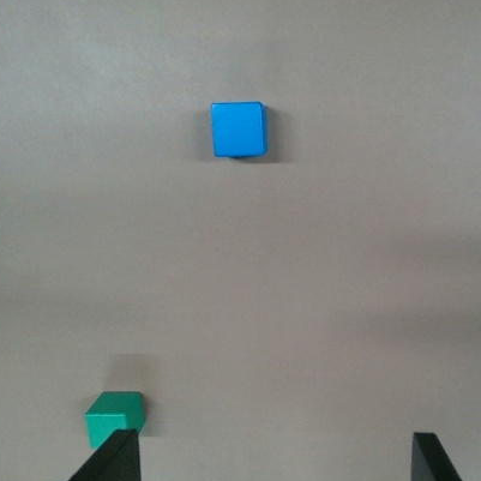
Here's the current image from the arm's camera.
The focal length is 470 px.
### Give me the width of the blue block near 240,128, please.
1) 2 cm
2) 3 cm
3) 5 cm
3

